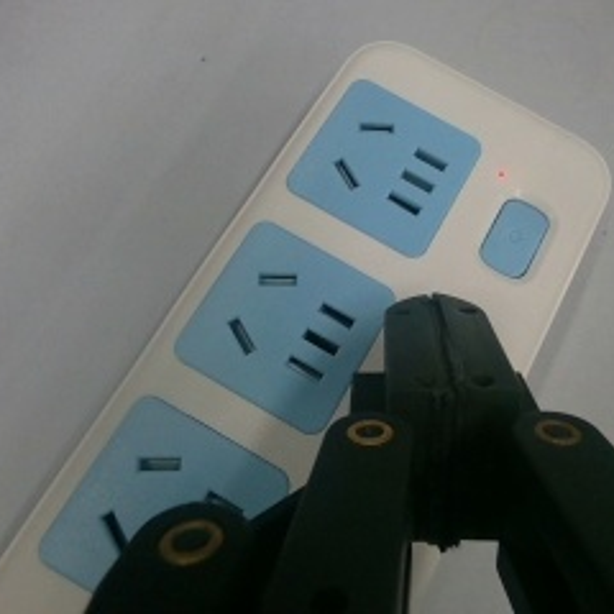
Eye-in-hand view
Direction check: does moving the blue switch button to the strip mean going left or right in the image? Answer in JSON. -> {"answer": "left"}
Going by the image alone, is the small red light on the right or the left of the strip? Answer in JSON. -> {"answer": "right"}
